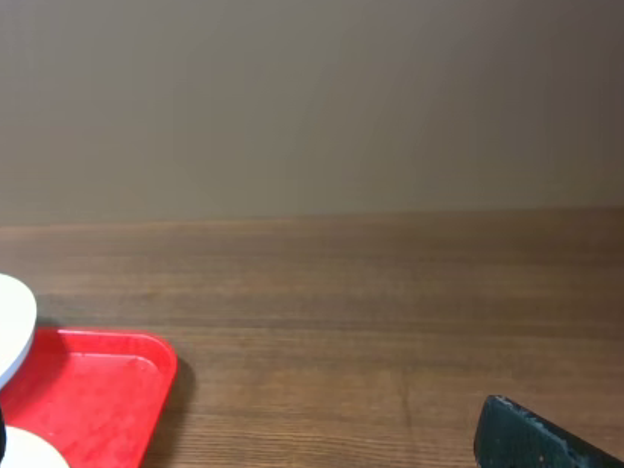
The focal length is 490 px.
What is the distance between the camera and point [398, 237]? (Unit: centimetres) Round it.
56
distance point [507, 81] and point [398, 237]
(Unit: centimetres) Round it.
20
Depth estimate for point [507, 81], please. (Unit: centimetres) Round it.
55
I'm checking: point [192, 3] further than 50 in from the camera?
no
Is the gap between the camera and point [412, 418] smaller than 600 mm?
yes
